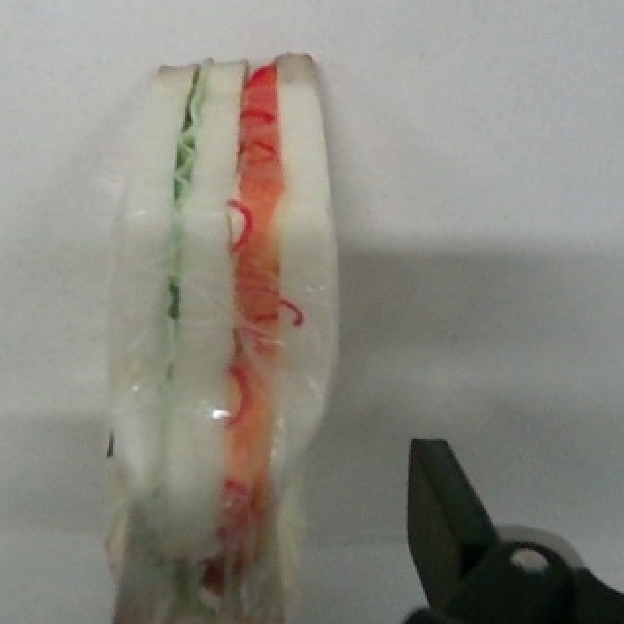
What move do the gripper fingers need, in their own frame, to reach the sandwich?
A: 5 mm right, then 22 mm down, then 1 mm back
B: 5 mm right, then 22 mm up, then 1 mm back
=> B
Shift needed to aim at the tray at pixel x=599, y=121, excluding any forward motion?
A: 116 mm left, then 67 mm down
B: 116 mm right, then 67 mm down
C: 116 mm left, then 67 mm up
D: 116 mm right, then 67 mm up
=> D
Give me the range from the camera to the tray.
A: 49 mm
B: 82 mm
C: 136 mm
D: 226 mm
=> D
